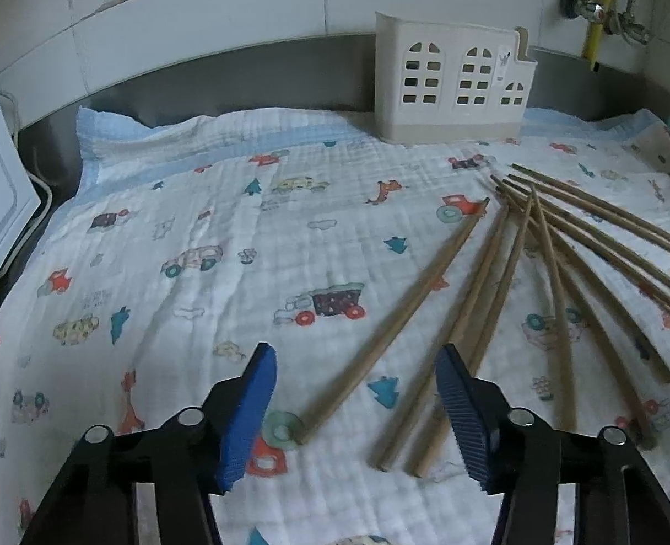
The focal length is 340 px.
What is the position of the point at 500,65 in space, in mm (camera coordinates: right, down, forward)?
(176, -223, 286)

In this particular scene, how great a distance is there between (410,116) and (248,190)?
0.187 metres

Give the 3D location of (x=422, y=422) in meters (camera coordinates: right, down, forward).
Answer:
(0.043, 0.075, 0.154)

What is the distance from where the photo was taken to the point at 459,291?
0.208 meters

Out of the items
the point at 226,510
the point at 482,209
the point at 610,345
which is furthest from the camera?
the point at 482,209

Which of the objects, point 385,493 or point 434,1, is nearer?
point 385,493

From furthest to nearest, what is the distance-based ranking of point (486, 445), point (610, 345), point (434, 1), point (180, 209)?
point (434, 1), point (180, 209), point (610, 345), point (486, 445)

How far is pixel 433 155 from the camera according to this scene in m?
0.330

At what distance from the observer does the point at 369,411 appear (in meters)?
0.161

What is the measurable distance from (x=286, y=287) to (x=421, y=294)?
8.6cm

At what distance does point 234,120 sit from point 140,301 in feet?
0.792

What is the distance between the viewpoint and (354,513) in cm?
12.6

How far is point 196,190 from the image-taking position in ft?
1.022

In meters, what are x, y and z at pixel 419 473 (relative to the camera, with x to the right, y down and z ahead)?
(0.038, 0.093, 0.135)

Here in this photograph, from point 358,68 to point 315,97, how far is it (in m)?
0.065

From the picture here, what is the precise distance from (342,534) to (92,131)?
1.488 feet

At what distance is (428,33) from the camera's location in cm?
25.7

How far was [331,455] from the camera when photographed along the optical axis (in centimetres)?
14.6

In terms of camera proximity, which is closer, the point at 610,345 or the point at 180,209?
the point at 610,345

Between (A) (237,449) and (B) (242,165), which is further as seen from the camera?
(B) (242,165)

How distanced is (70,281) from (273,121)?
278mm

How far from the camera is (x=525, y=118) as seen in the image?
0.408 m

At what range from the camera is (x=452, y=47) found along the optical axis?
0.268 metres
